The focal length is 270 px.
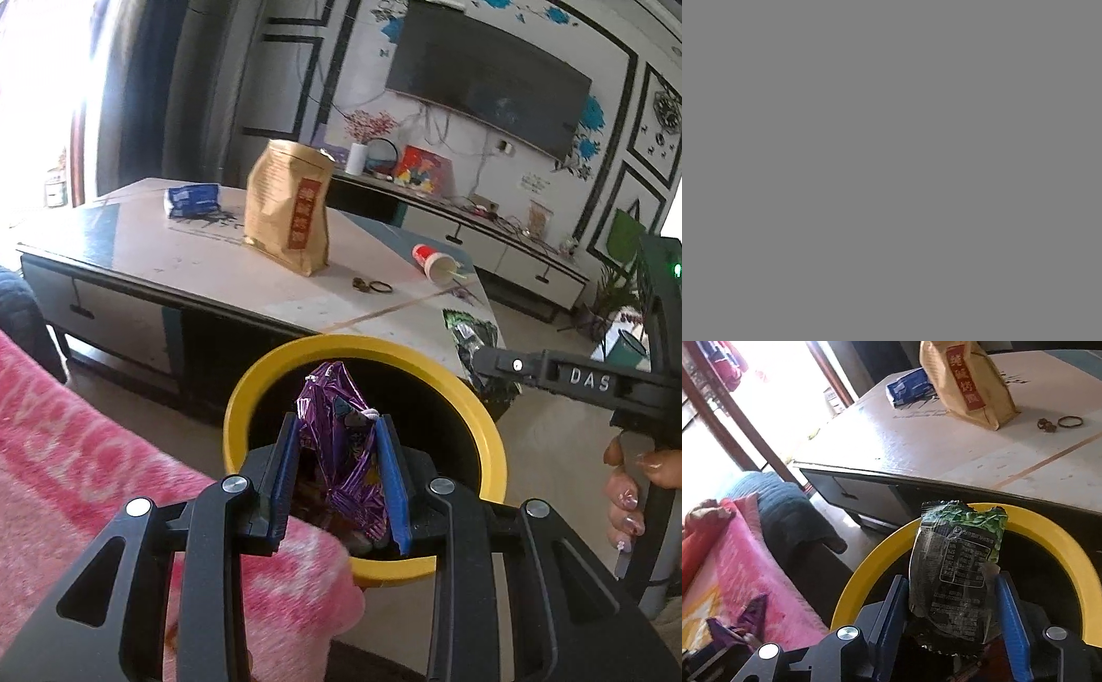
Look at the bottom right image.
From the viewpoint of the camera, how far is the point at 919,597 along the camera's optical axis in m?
0.116

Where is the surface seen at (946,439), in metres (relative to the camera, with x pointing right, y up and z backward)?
(0.117, 0.161, -0.577)

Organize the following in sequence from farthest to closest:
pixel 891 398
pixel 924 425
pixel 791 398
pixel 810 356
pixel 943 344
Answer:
pixel 791 398, pixel 810 356, pixel 891 398, pixel 924 425, pixel 943 344

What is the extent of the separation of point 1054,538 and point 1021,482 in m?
0.194

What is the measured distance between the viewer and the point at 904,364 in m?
1.806

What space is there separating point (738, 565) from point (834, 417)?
2909 mm

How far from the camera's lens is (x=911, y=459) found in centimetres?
59.4

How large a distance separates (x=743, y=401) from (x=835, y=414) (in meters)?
1.219

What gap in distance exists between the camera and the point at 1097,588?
15.7cm

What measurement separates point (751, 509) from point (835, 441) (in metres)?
0.391

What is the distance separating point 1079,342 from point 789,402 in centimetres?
248.4

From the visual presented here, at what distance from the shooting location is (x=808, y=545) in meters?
0.793

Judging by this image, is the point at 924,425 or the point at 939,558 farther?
the point at 924,425

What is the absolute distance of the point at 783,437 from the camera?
2541 millimetres

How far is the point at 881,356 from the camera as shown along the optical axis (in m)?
1.683

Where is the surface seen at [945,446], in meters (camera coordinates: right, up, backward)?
(0.111, 0.139, -0.557)

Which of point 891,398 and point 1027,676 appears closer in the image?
point 1027,676

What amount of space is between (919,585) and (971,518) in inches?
1.59

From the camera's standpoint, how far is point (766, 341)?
1880mm

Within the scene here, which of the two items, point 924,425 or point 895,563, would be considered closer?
point 895,563

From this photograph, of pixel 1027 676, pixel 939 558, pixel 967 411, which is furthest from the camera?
pixel 967 411

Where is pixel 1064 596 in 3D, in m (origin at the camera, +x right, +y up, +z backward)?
(0.163, -0.083, -0.212)

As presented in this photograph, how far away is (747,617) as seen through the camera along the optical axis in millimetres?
289
